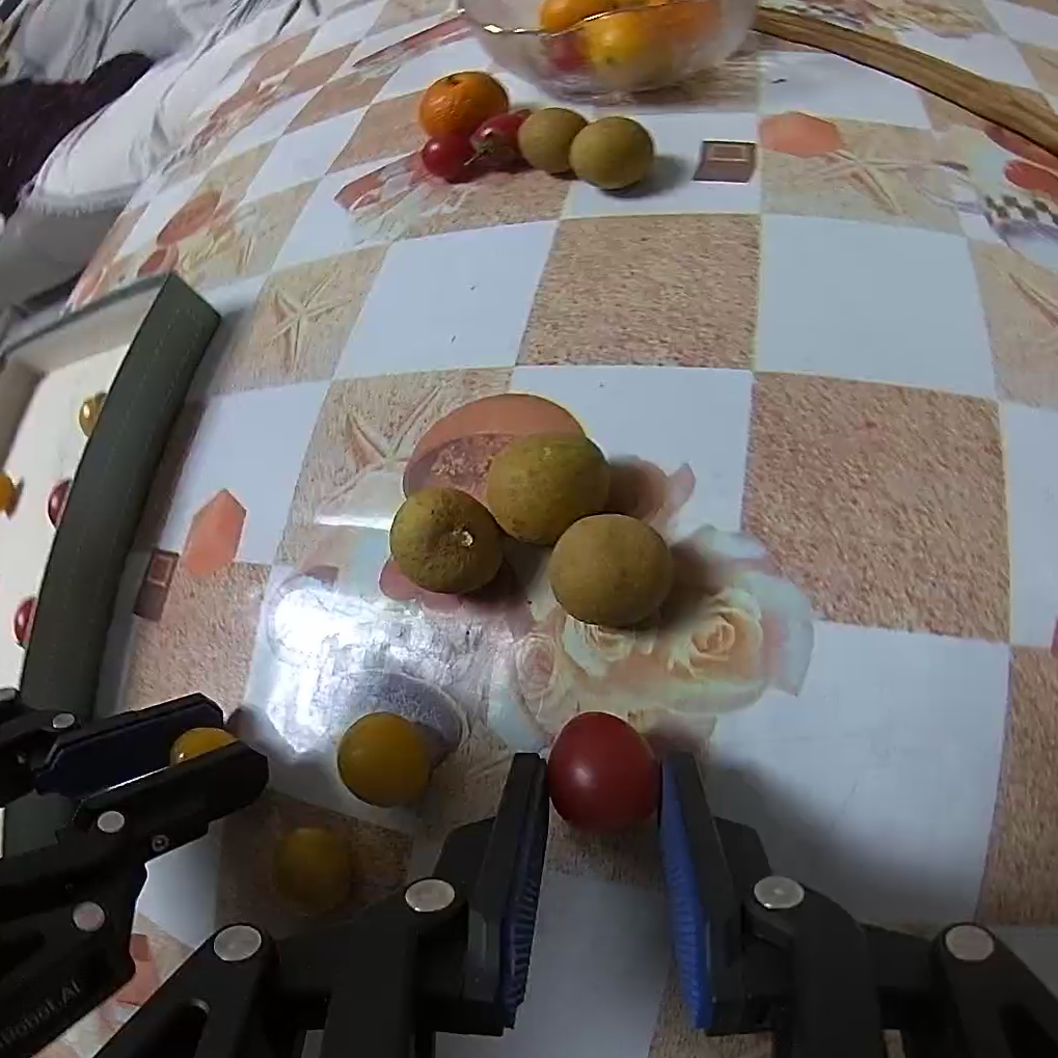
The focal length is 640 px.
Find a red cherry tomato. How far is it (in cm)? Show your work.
Location: (602, 772)
Edges: (604, 713), (604, 832)
Span in pixels = 832 − 713 = 119 px
Actual span ≈ 2.3 cm
Depth = focal length × actual span / span in pixels = 640 × 2.3 / 119 = 12.4 cm
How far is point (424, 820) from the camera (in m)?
0.14
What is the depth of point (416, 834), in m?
0.14
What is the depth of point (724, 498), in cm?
14.7
